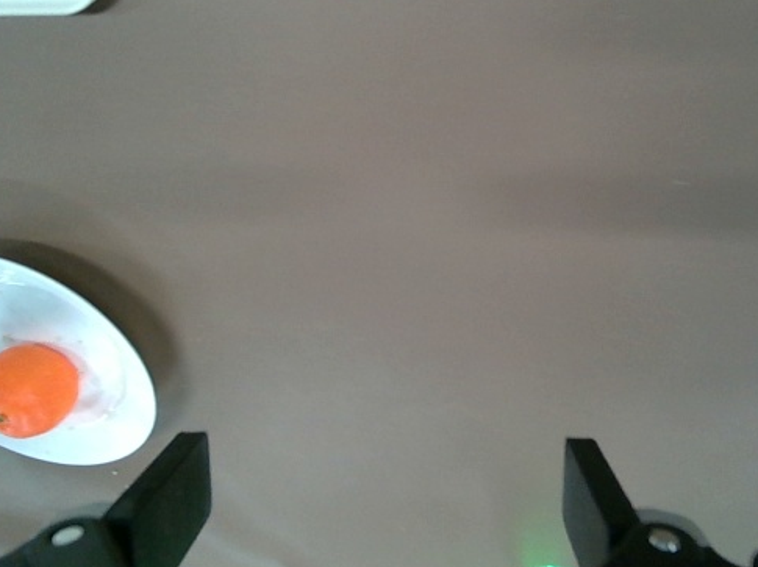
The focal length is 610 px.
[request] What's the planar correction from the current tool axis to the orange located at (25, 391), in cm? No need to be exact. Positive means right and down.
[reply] (-29, 9)
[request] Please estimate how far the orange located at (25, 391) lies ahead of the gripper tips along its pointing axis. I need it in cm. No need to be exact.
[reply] 28
